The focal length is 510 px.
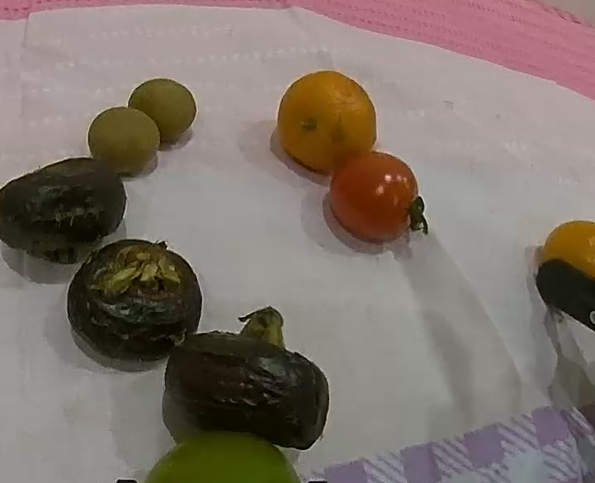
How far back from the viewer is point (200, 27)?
0.249 meters

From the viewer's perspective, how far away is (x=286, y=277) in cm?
16.8

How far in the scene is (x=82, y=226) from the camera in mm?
132

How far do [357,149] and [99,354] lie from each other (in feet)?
0.376

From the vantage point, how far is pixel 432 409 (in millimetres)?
154

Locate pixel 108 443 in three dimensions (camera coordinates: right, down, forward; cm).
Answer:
(-4.9, 5.2, 11.9)

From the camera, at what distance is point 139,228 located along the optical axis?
0.163 m

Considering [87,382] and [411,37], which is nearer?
[87,382]

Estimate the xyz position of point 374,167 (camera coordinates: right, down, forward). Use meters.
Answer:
(0.027, -0.026, 0.175)

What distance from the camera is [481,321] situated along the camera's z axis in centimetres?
17.7

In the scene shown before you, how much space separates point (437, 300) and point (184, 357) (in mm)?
106

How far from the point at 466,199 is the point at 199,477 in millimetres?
174

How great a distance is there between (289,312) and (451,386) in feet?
0.198

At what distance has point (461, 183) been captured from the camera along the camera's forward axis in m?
0.226

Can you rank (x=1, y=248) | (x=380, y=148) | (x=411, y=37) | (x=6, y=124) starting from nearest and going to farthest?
(x=1, y=248), (x=6, y=124), (x=380, y=148), (x=411, y=37)

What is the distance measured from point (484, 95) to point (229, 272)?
222mm

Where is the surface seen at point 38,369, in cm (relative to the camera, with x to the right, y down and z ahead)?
(-7.2, 3.3, 12.5)

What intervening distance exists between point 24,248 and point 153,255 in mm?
40

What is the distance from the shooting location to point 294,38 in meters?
0.260

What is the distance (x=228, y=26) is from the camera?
25.5cm

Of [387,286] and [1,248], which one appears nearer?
[1,248]

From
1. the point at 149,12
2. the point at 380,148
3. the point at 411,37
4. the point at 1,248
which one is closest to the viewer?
the point at 1,248

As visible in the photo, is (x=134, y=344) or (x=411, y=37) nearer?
(x=134, y=344)
